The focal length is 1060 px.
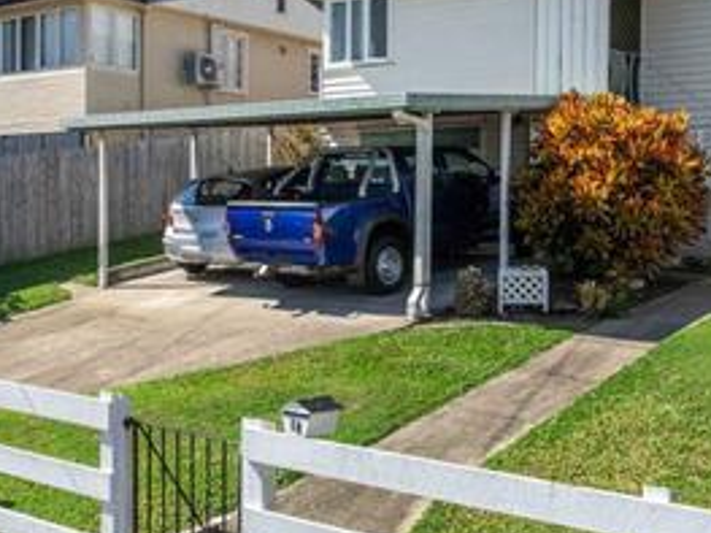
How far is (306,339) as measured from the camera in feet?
37.7

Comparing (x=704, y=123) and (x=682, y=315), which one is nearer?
(x=682, y=315)

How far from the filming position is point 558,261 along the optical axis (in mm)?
12214

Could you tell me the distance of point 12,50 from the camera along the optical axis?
88.4ft

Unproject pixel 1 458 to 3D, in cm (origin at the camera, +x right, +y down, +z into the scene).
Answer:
(-197, 108, 628)

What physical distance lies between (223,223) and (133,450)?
9140 millimetres

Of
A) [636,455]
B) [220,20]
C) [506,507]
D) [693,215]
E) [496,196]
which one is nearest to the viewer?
[506,507]

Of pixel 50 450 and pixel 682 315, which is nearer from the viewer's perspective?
pixel 50 450

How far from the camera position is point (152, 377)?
1067 cm

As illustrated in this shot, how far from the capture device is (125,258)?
61.0ft

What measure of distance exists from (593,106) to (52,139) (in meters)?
16.1

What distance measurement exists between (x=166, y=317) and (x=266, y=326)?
5.64 feet

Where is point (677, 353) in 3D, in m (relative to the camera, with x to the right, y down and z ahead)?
(2.90, 0.78, 9.28)

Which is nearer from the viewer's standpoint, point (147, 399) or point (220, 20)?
point (147, 399)

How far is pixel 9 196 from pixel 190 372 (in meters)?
9.34

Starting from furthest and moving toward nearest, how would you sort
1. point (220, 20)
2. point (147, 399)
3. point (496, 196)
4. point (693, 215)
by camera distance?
point (220, 20)
point (496, 196)
point (693, 215)
point (147, 399)

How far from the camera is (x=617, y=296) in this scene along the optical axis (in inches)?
454

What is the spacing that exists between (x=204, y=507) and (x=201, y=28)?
22.1 meters

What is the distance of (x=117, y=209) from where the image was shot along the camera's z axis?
20577 millimetres

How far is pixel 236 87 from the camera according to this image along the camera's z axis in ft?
92.8

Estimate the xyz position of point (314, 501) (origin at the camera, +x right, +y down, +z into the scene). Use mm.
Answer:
(-239, 1457, 6631)

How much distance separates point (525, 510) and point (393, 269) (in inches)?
389

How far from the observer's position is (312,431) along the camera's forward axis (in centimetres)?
625
